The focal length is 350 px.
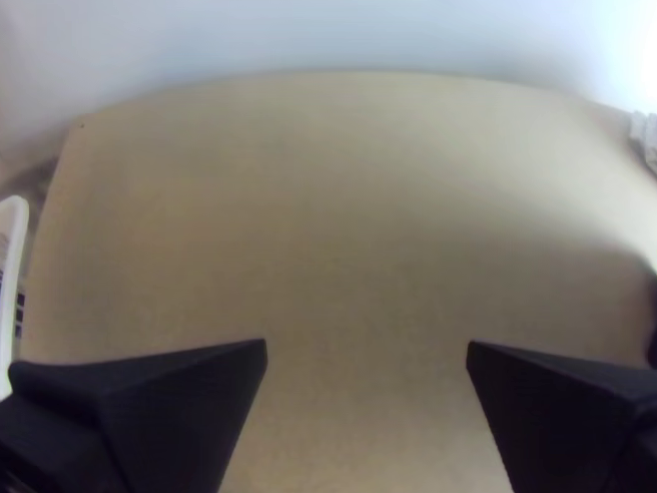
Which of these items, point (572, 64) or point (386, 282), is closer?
point (386, 282)

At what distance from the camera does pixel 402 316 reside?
297 millimetres

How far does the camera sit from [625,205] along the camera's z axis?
0.385 m

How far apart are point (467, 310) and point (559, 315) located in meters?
0.114

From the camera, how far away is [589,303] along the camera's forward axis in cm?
30.8

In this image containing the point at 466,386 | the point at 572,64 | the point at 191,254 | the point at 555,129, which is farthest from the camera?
the point at 572,64

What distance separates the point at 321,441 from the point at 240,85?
440mm

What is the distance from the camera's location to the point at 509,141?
41.5cm

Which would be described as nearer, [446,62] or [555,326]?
[555,326]

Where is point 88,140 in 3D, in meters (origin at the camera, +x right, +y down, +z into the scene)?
(-0.344, -0.152, 0.388)

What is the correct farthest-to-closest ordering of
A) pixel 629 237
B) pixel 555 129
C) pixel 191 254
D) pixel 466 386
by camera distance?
pixel 555 129 > pixel 629 237 > pixel 191 254 > pixel 466 386

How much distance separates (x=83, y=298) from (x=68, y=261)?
0.056m

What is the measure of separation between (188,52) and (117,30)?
0.137m

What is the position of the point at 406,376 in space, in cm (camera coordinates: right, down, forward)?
(6.4, 11.0, 27.2)

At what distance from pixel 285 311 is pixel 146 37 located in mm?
490

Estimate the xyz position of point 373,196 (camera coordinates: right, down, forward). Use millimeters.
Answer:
(46, -52, 355)

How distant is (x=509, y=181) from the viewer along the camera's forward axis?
380 millimetres

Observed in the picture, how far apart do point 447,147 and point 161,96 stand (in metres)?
0.402

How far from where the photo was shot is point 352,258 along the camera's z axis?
321 millimetres

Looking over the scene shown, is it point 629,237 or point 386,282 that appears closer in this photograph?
point 386,282

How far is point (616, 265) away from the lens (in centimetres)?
33.4

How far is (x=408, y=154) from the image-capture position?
386mm

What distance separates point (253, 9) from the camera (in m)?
0.434
